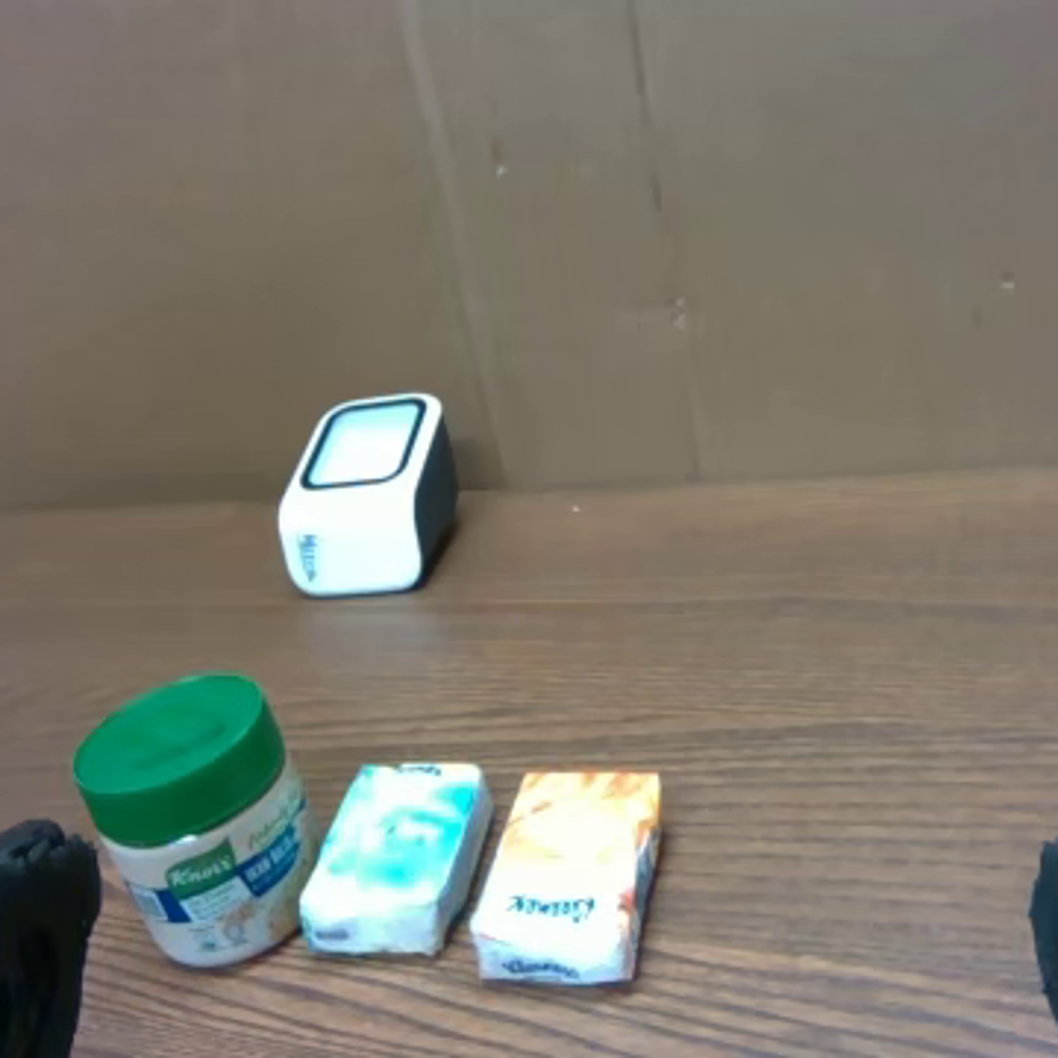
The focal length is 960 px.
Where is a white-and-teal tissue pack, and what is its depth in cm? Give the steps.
Location: (386, 894)
Edges: (360, 955), (438, 764)
Apparent span = √((438 − 360)² + (955 − 764)²) = 206 px
Physical span ≈ 7.4 cm
Depth = focal length × physical span ÷ apparent span = 960 × 7.4 ÷ 206 = 34.5 cm
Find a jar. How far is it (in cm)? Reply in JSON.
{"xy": [189, 783], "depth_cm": 30.6}
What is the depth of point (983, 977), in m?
0.283
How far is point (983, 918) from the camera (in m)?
0.302
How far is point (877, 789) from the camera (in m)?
0.361
